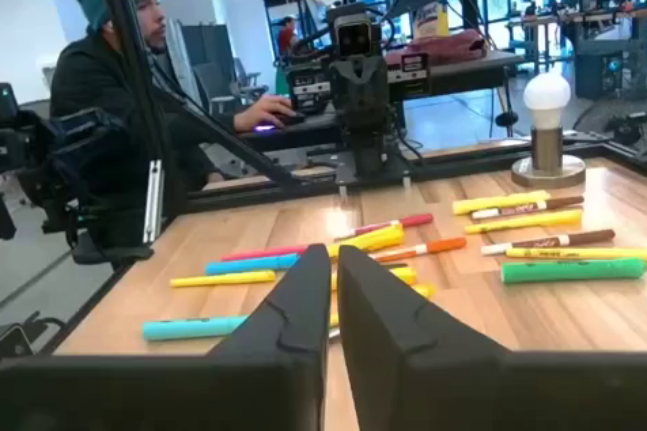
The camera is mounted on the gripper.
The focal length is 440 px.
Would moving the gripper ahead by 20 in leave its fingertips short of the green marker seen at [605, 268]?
Nope.
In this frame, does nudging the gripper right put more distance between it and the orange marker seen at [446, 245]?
Nope.
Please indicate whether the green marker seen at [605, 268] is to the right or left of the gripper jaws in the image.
Right.
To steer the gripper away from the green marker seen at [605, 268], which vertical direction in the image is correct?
Up.
